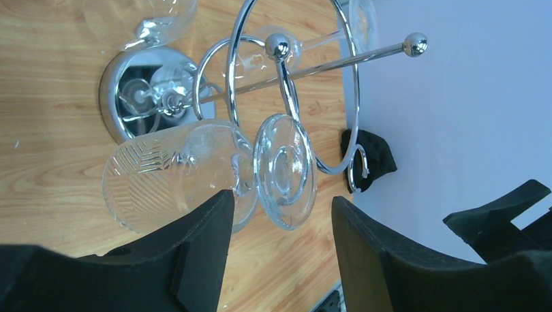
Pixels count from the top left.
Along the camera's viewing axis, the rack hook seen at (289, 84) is 6.2 in out.
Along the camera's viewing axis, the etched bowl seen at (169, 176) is 6.4 in out.
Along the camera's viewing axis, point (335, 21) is 29.8 in out.
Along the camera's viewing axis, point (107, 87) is 12.4 in out.
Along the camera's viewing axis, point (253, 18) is 20.1 in out.
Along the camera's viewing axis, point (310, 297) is 24.6 in out.
